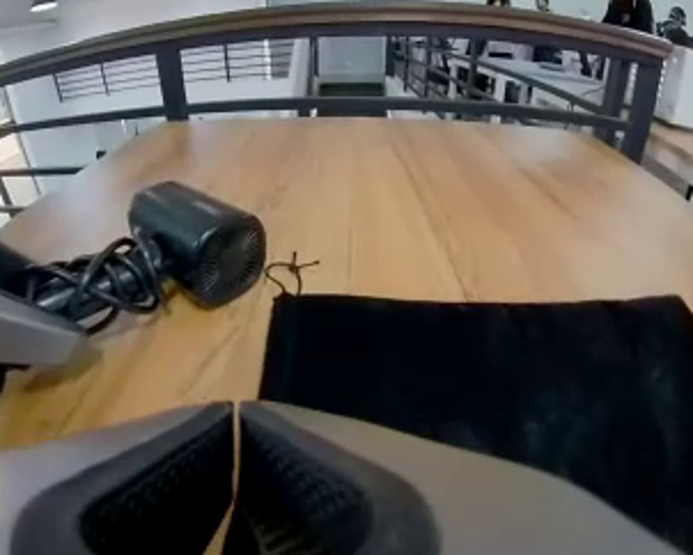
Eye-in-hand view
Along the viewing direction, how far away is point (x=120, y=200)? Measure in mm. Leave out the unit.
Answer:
359
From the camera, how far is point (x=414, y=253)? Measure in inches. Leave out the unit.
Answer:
12.3
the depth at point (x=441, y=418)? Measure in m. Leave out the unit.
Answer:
0.186
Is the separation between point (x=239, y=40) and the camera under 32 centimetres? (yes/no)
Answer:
no
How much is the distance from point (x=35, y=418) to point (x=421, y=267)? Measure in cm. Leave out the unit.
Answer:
29.9
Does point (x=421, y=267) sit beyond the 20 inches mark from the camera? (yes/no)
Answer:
no
